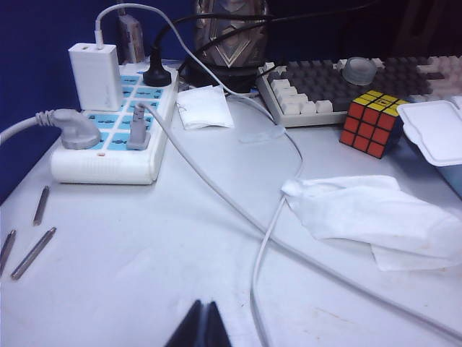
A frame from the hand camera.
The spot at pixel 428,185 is 0 mm above the table.
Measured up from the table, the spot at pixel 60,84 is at 55 mm.
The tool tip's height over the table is 128 mm.
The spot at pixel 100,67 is 85 mm above the table.
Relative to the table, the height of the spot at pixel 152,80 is 39 mm.
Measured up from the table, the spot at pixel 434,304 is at 0 mm.
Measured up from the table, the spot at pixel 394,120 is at 51 mm.
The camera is 215 mm above the table.
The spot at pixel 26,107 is 59 mm above the table.
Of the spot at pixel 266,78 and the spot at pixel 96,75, the spot at pixel 96,75 is higher.
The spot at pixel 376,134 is 27 mm above the table.
